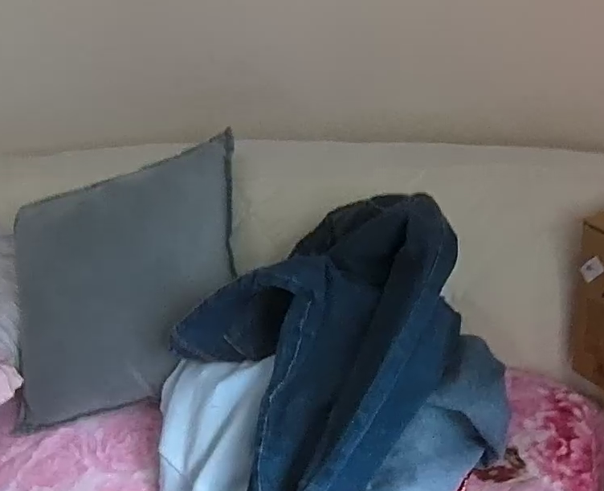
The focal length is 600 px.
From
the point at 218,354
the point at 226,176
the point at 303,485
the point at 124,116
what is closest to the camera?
the point at 303,485

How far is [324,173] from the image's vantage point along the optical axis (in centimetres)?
82.5

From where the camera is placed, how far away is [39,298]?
866 millimetres

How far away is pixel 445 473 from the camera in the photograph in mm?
538

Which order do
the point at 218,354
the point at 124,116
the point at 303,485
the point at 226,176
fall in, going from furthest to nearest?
the point at 124,116 → the point at 226,176 → the point at 218,354 → the point at 303,485

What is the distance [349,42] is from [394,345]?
49.6 centimetres

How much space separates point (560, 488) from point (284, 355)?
344 mm

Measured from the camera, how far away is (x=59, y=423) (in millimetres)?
839

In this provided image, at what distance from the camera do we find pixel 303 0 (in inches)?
33.28

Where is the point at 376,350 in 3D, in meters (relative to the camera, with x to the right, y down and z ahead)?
(0.070, 0.098, 0.554)

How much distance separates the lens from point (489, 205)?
72.1cm

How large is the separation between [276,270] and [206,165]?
1.021 feet

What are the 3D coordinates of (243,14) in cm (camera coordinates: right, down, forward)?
(-9.6, -36.8, 89.7)

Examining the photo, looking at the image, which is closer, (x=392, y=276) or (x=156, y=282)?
(x=392, y=276)

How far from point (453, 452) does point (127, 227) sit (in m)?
0.563

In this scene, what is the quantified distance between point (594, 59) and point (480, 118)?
181 millimetres

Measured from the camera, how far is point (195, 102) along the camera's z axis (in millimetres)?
1005

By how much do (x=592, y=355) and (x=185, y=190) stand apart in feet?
1.966

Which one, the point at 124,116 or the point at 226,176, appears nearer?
the point at 226,176

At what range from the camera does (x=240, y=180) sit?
88.2cm

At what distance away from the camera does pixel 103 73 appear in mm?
1072

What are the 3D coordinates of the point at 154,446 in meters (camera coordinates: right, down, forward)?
(-0.204, 0.262, 0.761)

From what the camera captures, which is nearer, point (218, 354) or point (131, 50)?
point (218, 354)
